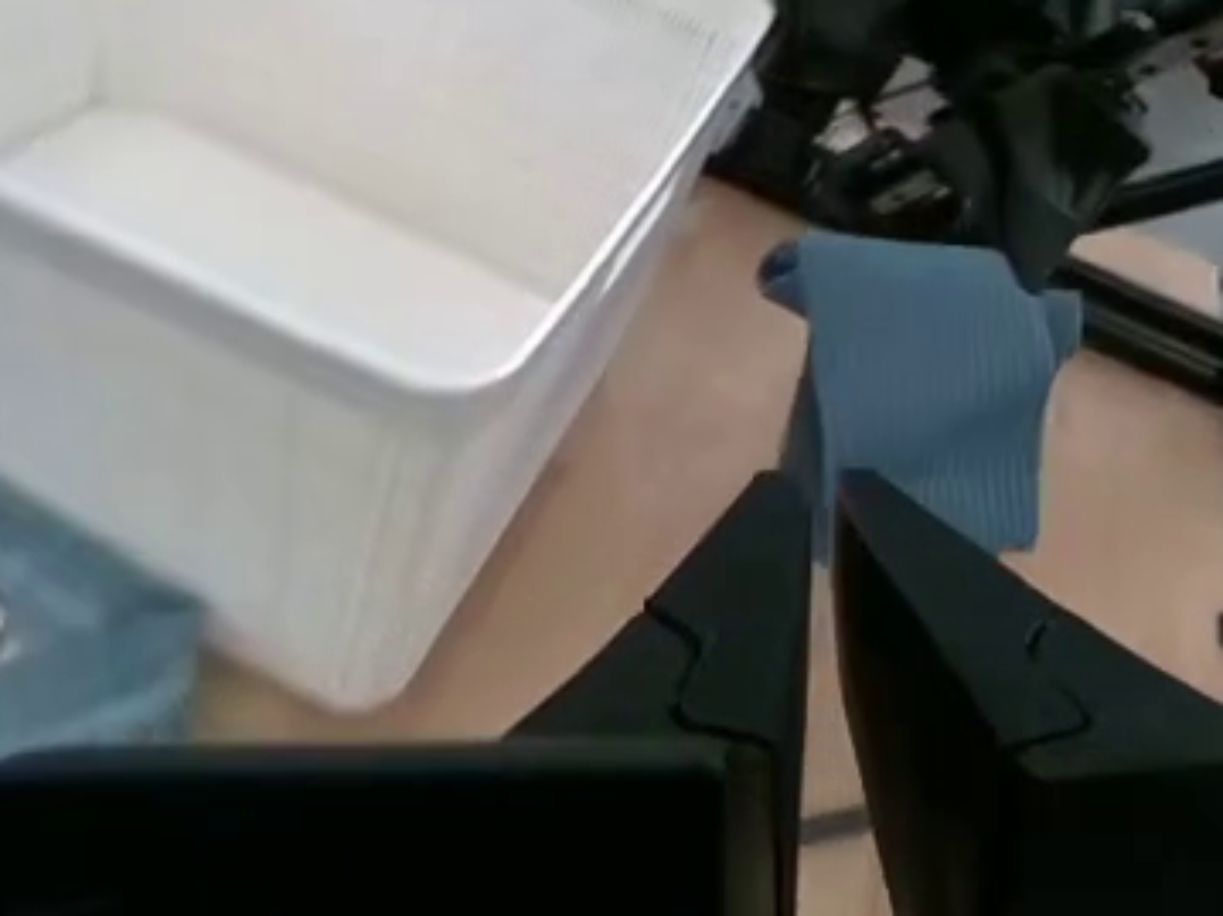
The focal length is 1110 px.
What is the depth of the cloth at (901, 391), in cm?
38.3
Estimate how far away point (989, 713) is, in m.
0.06
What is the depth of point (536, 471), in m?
0.50
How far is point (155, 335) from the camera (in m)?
0.30
